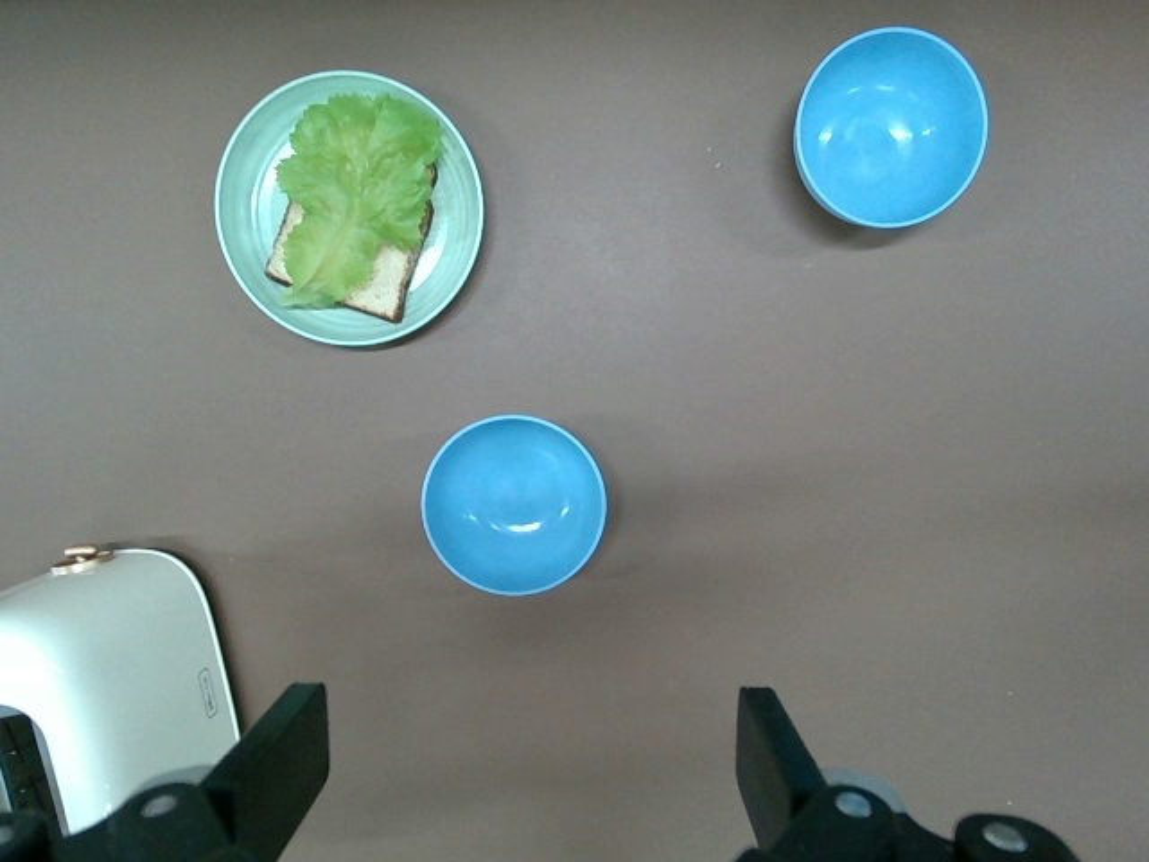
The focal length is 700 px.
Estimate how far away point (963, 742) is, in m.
0.580
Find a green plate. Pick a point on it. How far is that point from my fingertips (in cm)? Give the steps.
Where the fingertips would meet: at (536, 701), depth ≈ 16.4 cm
Green plate: at (248, 198), depth ≈ 52.5 cm
Ahead = object depth − fingertip depth = 52.5 − 16.4 = 36.1 cm
Right of the fingertips ≈ -24.1 cm
Down from the fingertips ≈ -24.5 cm
Distance = √(ahead² + right² + down²) = √(36.1² + (-24.1)² + (-24.5)²) = 49.8 cm
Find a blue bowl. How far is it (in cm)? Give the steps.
Location: (891, 126)
Edge pixels: (796, 127), (988, 127)
Size in the image = 988 − 796 = 192 px
Real size ≈ 13.1 cm
Distance from the camera = focal length × real size ÷ size in the image = 700 × 13.1 ÷ 192 = 47.8 cm
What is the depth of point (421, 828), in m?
0.590
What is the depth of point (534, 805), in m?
0.587
